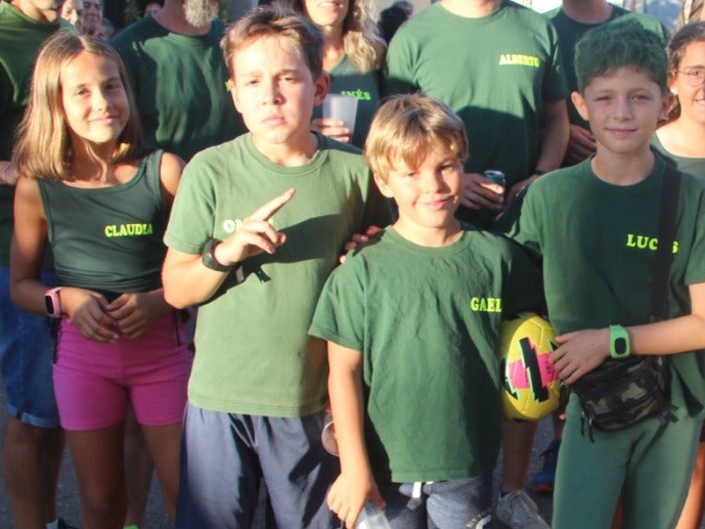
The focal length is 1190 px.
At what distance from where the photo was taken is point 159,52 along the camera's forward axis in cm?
405

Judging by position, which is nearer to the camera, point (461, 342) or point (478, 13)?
point (461, 342)

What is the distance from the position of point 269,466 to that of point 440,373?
0.54m

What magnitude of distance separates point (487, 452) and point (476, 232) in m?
0.56

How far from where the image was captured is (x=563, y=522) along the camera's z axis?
312cm

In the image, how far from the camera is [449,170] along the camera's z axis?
292cm

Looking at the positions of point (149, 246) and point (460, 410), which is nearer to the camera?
point (460, 410)

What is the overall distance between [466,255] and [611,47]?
651 mm

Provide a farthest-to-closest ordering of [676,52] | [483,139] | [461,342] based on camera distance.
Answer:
[483,139] > [676,52] > [461,342]

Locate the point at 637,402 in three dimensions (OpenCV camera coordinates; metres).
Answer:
(0.72, 0.35, 2.94)

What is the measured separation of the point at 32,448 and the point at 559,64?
227 centimetres

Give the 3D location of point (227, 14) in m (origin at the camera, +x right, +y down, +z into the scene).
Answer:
(-1.25, -2.56, 12.78)

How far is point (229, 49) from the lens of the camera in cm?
315

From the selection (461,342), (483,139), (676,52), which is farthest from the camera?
(483,139)

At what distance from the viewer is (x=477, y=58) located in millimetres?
4254

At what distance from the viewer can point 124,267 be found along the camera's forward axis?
11.4 feet

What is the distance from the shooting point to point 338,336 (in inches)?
115

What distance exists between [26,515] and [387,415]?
159 centimetres

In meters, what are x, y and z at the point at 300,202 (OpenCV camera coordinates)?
(-0.13, -0.16, 3.08)

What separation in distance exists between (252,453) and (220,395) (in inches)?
7.4

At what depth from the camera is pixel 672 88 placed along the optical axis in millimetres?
3580

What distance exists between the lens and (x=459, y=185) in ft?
9.71

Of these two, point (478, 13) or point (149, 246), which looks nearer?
point (149, 246)
